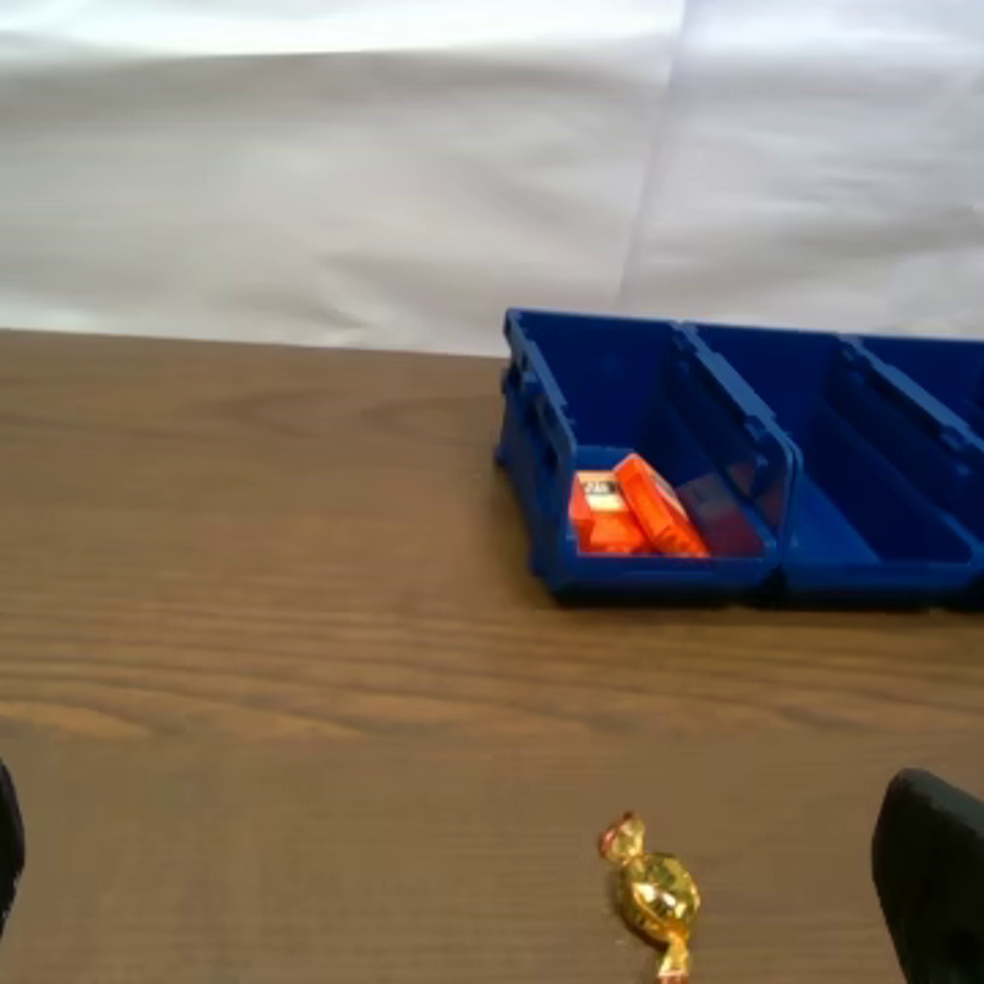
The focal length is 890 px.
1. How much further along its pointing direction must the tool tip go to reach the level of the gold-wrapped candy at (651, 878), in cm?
12.4
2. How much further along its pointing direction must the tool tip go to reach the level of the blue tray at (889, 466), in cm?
35.2
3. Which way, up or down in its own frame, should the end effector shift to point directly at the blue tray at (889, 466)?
down
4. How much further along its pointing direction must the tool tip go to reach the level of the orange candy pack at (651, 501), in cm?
31.4
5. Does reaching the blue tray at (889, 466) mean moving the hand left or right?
right
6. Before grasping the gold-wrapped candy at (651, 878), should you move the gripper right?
yes
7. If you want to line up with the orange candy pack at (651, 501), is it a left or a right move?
right
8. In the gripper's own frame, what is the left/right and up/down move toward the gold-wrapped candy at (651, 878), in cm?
right 6.1, then down 15.3
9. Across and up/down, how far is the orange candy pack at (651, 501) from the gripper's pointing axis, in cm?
right 8.7, then down 11.9
